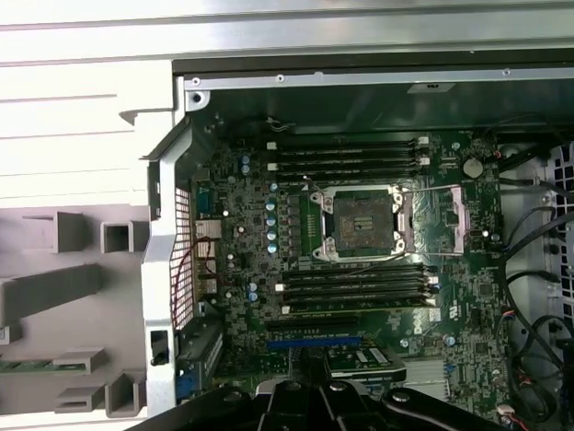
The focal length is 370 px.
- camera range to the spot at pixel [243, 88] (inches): 8.5
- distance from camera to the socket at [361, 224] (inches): 14.3
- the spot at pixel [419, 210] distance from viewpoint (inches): 14.5
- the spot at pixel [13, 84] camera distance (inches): 15.0
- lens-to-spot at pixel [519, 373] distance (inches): 14.1
